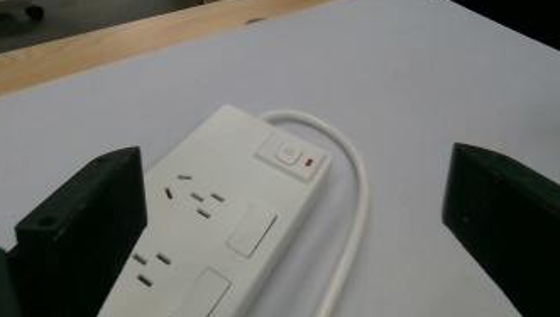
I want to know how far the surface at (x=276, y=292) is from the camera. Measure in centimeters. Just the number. 19.6
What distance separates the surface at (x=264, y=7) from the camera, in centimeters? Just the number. 45.2
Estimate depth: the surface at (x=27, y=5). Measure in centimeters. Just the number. 135.9
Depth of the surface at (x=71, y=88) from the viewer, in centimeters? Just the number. 27.7
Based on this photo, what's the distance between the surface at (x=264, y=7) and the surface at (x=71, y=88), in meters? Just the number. 0.264
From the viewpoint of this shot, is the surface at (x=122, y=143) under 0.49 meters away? yes
